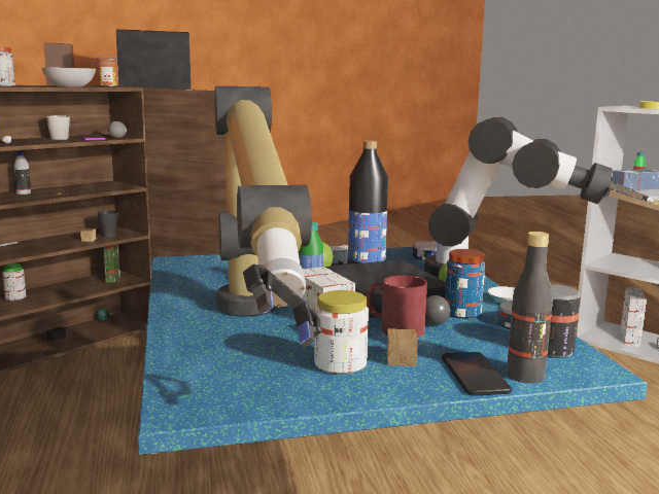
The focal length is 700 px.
Question: Which is the more distant of the jar seen at (464, 283) and the bottle seen at (368, 208)?
A. the jar B. the bottle
Answer: B

Question: which is nearer, the phone seen at (476, 374) or the point at (640, 486)
A. the phone seen at (476, 374) B. the point at (640, 486)
Answer: A

Question: Depth check: which is nearer the camera, the point at (476, 152) or the point at (141, 474)?
A. the point at (476, 152) B. the point at (141, 474)
Answer: A

Question: I want to know how far the point at (275, 406) is from the camera.
A. 0.63 metres B. 2.38 metres C. 0.98 metres D. 1.53 metres
Answer: C

Question: The point at (316, 287) and the point at (44, 487): which of them is farther from the lens?
A. the point at (44, 487) B. the point at (316, 287)
Answer: A

Question: Estimate the distance from the camera to the point at (202, 449).
A. 4.31 metres B. 2.05 metres
Answer: B

Question: Report the point-to-point distance between the bottle seen at (368, 208) and the jar seen at (464, 283).
A. 0.21 metres B. 0.32 metres
Answer: B

